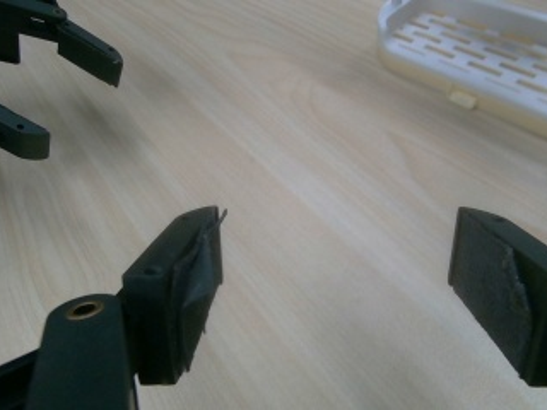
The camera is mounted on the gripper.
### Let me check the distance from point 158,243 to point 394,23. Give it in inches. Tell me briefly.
The distance from point 158,243 to point 394,23 is 9.3 inches.

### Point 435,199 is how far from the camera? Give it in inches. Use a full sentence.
The distance between the camera and point 435,199 comes out to 7.4 inches.

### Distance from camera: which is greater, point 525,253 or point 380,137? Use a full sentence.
Of point 525,253 and point 380,137, the one farther from the camera is point 380,137.

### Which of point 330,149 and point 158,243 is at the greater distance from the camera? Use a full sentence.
As for point 330,149 and point 158,243, the farther away is point 330,149.

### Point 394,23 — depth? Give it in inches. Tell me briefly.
In camera coordinates, point 394,23 has a depth of 9.7 inches.

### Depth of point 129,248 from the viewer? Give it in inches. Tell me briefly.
The depth of point 129,248 is 8.6 inches.

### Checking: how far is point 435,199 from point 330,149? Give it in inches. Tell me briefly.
The estimated distance from point 330,149 to point 435,199 is 2.7 inches.

